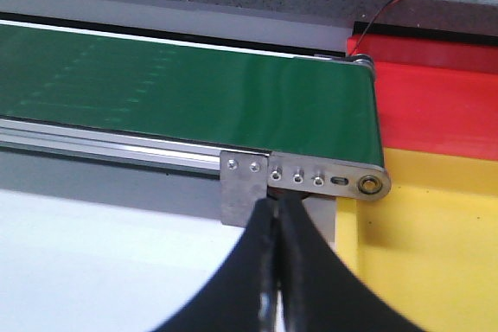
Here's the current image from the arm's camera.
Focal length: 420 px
| the yellow tray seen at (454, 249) vert. offset from the gripper axis, wrist cam (mm; positive means down) | +129 |
| the yellow tray lateral offset from the jaws (mm; positive means right) | +126 |
| the green conveyor belt L/R of the fingertips | right |
